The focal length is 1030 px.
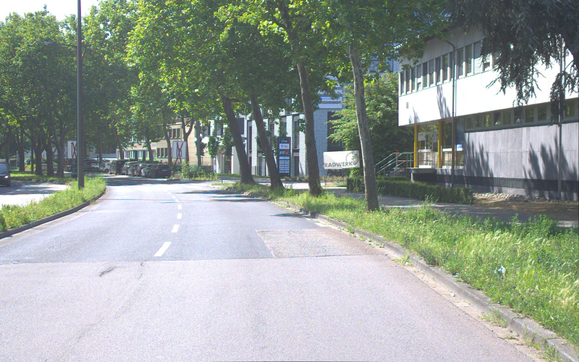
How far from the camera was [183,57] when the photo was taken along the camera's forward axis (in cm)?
4965

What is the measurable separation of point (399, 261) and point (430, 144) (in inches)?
2371

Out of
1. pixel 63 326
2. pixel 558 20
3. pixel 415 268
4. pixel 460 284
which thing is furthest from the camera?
pixel 558 20

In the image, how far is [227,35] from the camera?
47.9m

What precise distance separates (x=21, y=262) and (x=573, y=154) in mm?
28536

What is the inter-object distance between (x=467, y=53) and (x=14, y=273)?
42.0 m

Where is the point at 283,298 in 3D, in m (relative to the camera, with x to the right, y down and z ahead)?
(-0.05, 1.30, 11.21)

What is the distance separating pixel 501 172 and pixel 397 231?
1242 inches

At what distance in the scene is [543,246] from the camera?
14424 mm

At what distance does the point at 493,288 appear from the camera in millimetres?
10317

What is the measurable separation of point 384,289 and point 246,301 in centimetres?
168

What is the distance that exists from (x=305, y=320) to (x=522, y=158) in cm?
3750

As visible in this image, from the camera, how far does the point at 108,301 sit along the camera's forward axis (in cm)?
1106

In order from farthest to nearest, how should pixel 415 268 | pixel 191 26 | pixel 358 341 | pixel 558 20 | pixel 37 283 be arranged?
pixel 191 26 → pixel 558 20 → pixel 415 268 → pixel 37 283 → pixel 358 341

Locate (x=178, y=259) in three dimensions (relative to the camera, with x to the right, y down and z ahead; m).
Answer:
(-1.67, 1.24, 15.75)

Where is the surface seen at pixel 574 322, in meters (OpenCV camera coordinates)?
(2.26, 1.13, 8.14)

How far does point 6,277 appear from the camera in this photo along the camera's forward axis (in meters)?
13.7

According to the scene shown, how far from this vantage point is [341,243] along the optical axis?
1796 centimetres

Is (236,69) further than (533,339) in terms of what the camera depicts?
Yes

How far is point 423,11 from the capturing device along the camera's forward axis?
78.2 ft

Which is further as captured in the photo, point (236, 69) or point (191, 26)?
point (236, 69)

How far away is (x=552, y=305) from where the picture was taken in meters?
8.77

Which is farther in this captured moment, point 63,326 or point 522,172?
point 522,172
